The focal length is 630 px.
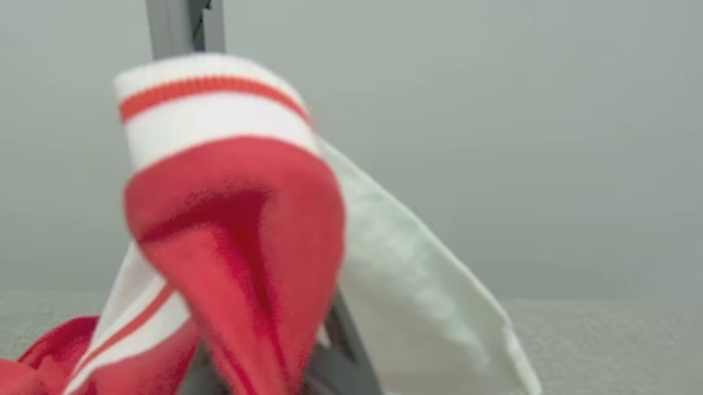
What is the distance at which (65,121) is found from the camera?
570 mm

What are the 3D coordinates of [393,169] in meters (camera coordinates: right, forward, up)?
(0.038, 0.594, 0.026)

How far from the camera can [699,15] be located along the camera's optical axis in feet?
1.756

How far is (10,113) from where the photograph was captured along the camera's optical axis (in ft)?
1.854

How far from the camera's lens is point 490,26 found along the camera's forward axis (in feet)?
1.763

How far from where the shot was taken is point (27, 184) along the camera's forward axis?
0.599 meters

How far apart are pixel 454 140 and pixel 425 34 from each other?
0.100 meters

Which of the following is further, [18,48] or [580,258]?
[580,258]

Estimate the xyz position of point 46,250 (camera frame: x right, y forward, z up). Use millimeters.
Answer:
(-325, 634, -56)

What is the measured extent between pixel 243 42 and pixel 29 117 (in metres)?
0.219

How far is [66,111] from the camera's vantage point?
565 millimetres

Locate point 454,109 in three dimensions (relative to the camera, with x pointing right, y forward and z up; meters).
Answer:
(0.090, 0.569, 0.077)

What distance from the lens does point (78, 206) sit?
61.0 centimetres

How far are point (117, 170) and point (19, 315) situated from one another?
0.283m

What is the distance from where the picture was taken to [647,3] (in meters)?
0.530

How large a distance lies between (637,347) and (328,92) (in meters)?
0.335

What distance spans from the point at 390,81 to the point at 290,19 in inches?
4.01

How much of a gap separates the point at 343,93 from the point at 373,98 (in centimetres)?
2.6

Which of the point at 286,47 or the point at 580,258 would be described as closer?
the point at 286,47

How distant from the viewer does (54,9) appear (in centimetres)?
52.4
